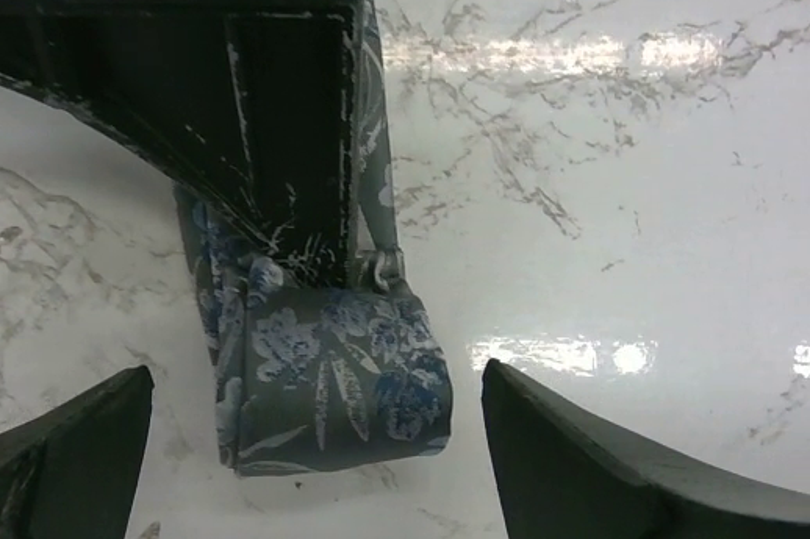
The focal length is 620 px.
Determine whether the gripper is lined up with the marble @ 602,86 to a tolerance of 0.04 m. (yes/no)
No.
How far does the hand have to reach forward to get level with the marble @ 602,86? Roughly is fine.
0.08 m.
